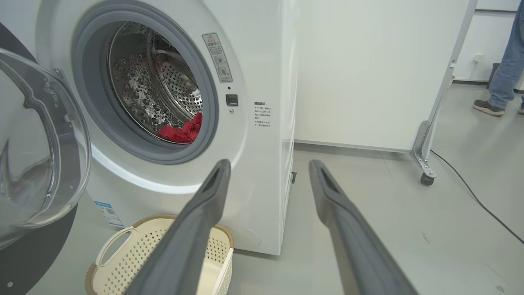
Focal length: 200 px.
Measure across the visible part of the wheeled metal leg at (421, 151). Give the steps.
Real span ≈ 25.5 cm
Edges: (419, 129), (425, 184)
Span in pixels = sqrt((425 - 419)^2 + (184 - 129)^2) = 55 px
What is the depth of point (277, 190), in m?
0.439
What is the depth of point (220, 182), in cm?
9.5
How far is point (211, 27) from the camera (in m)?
0.312
